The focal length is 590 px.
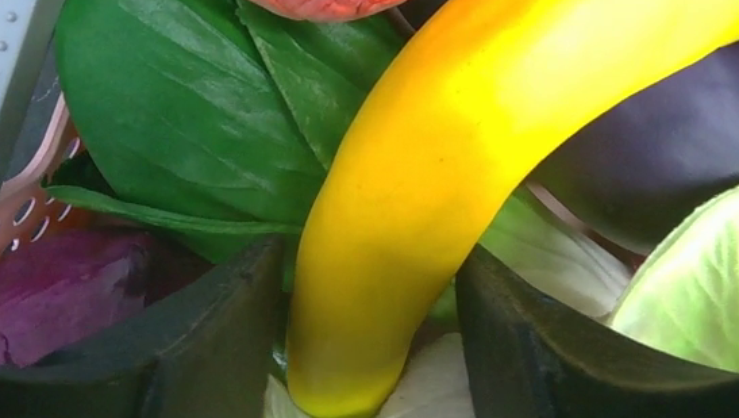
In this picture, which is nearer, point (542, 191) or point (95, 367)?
point (95, 367)

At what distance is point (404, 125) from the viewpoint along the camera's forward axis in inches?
3.98

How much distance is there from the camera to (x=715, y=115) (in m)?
0.129

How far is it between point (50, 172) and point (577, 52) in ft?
0.426

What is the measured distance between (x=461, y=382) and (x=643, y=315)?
44 mm

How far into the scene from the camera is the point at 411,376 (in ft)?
0.484

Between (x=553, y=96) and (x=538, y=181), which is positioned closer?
(x=553, y=96)

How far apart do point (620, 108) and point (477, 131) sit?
0.169 feet

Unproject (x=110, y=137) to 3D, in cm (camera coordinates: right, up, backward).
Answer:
(-5.9, 1.6, -13.2)

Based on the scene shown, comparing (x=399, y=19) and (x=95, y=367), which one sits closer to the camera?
(x=95, y=367)

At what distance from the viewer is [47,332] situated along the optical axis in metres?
0.142

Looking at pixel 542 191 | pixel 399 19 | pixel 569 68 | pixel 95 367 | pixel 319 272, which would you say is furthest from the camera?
pixel 542 191

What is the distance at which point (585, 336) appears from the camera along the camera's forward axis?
0.086m

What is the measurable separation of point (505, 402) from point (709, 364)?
5.8cm

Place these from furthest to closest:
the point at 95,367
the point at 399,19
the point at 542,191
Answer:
the point at 542,191 > the point at 399,19 > the point at 95,367

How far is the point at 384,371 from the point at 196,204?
59 millimetres

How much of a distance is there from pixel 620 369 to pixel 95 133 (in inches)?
4.61

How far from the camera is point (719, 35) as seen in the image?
105 millimetres

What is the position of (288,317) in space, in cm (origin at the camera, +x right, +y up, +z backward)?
(-1.9, -2.5, -13.8)

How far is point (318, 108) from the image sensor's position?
0.135 m

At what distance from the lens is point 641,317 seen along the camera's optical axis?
0.411ft

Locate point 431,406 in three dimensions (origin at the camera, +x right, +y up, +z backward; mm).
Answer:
(15, -46, -140)

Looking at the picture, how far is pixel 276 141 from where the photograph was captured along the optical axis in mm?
137
